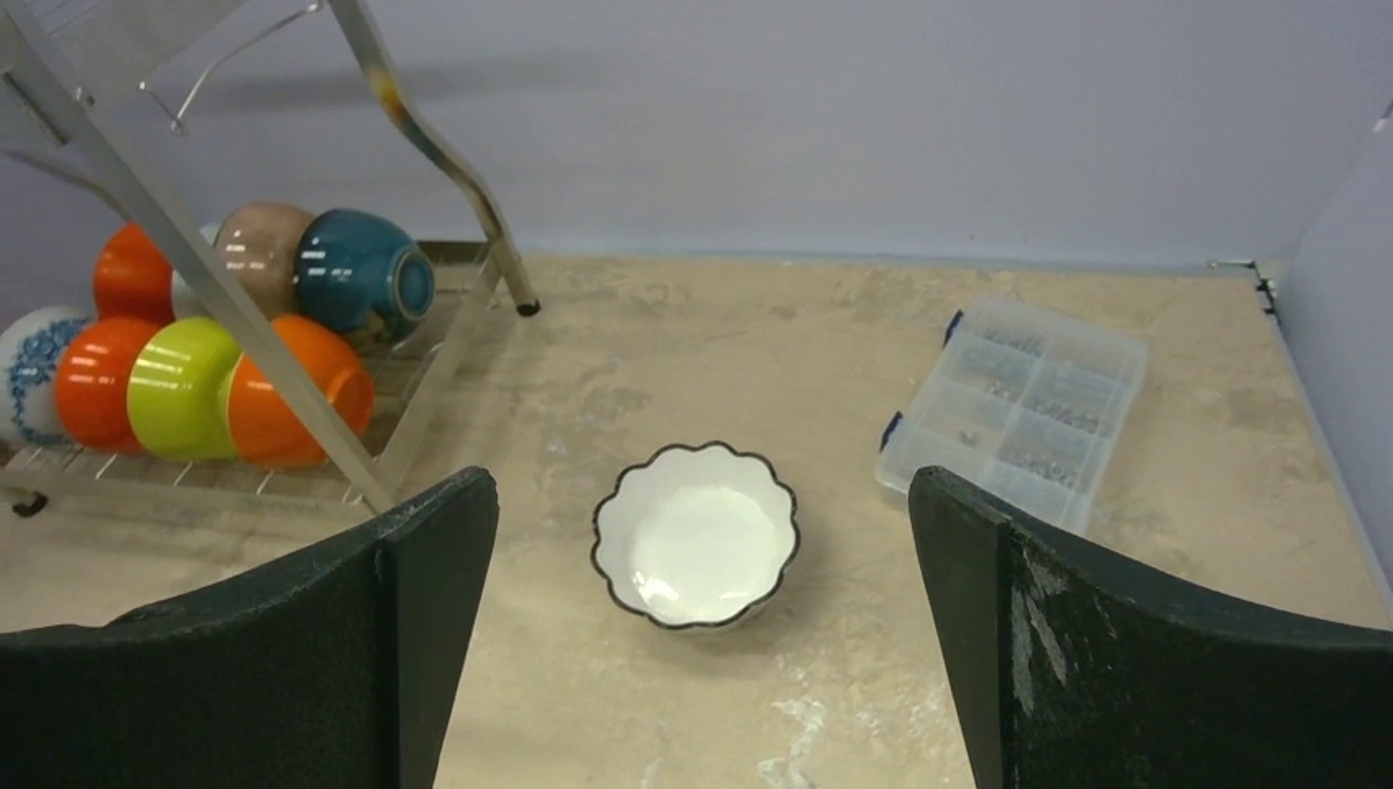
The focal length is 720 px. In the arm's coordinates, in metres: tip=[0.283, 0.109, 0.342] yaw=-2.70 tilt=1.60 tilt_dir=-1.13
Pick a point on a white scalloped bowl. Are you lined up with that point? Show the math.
White scalloped bowl: at (694, 551)
Where the gripper would land if lowered vertically: below the picture
Offset right in the picture: about -0.051 m
Offset up in the picture: about 0.163 m
Picture right, in the arm's axes = (cos(yaw), sin(yaw)) = (cos(-2.70), sin(-2.70)) = (-0.904, -0.427)
Picture up, in the arm's axes = (-sin(yaw), cos(yaw)) = (0.427, -0.904)
Move = offset right * picture right + offset up * picture up = -0.051 * (-0.904, -0.427) + 0.163 * (0.427, -0.904) = (0.116, -0.126) m
Target = tip + move = (0.283, 0.109) + (0.116, -0.126) = (0.399, -0.017) m
Distance to move = sqrt(0.116^2 + (-0.126)^2) = 0.171 m
Lined up (within 0.02 m)? 0.171 >= 0.02, so no
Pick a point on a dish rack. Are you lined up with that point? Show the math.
Dish rack: at (84, 48)
Where the gripper would land if lowered vertically: below the picture
Offset right in the picture: about -0.248 m
Offset up in the picture: about 0.210 m
Picture right, in the arm's axes = (cos(yaw), sin(yaw)) = (cos(-2.70), sin(-2.70)) = (-0.904, -0.427)
Picture up, in the arm's axes = (-sin(yaw), cos(yaw)) = (0.427, -0.904)
Move = offset right * picture right + offset up * picture up = -0.248 * (-0.904, -0.427) + 0.210 * (0.427, -0.904) = (0.314, -0.084) m
Target = tip + move = (0.283, 0.109) + (0.314, -0.084) = (0.597, 0.025) m
Distance to move = sqrt(0.314^2 + (-0.084)^2) = 0.325 m
Lined up (within 0.02 m)? 0.325 >= 0.02, so no
